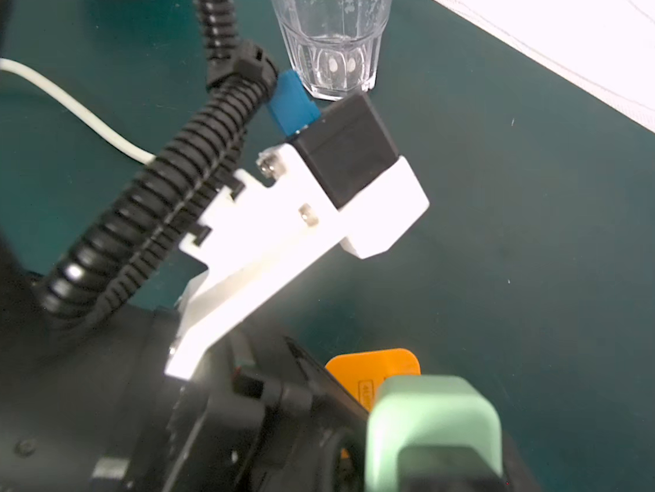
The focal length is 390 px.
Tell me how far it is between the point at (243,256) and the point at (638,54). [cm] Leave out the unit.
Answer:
33
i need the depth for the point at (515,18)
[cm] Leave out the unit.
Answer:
31
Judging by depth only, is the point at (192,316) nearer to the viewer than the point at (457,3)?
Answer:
Yes.
